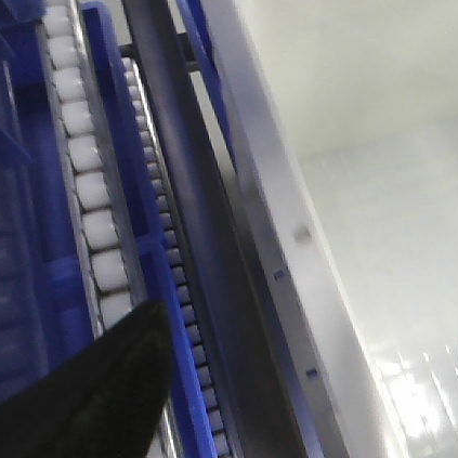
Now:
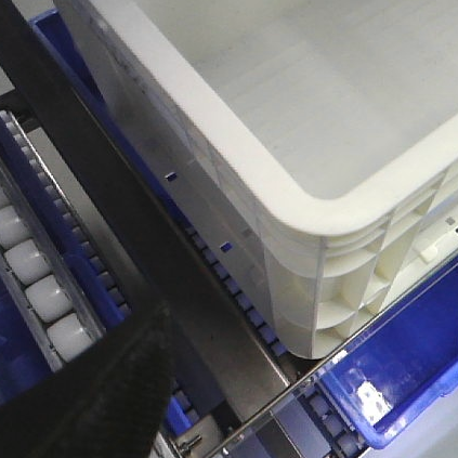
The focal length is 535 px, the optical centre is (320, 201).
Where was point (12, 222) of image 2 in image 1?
[117, 265]
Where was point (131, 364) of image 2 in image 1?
on the gripper
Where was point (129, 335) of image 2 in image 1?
on the gripper
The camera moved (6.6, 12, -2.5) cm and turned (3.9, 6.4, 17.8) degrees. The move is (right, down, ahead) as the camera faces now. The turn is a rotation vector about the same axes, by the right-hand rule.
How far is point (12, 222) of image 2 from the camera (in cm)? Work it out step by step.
Match in image 1: (117, 265)
Lens distortion: small
Without the rotation = (117, 265) rotated by (-3.9, -6.4, -17.8) degrees = (80, 378)
Disparity in y = 378 - 222 = 156 px
Pixels from centre = 378 - 201 = 177 px
Depth = (focal length · move down - pixels from centre · move ahead) / disparity = (535 · 12 - 177 · (-2.5)) / 156 = (6420 - (-442.5)) / 156 = 6862.5 / 156 = 44.0 cm
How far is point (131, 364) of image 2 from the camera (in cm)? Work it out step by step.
Match in image 1: it moves with the camera, so can't triangulate
Estimated depth ≈ 9.3 cm
